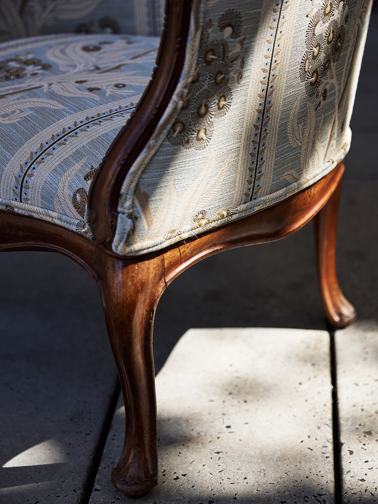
The longest measurement of the carved wooden leg at pixel <133, 363> is around 30.0 cm.
